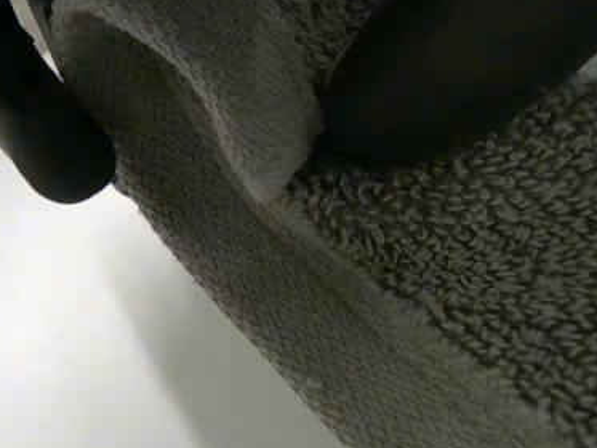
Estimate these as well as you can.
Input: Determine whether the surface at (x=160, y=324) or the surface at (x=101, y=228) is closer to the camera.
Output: The surface at (x=160, y=324).
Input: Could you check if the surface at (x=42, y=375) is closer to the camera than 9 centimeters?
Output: No.
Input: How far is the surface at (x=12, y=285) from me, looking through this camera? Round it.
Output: Approx. 28 centimeters.
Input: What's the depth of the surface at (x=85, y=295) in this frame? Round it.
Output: Approx. 24 centimeters.
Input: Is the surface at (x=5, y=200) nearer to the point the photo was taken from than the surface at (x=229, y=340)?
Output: No.
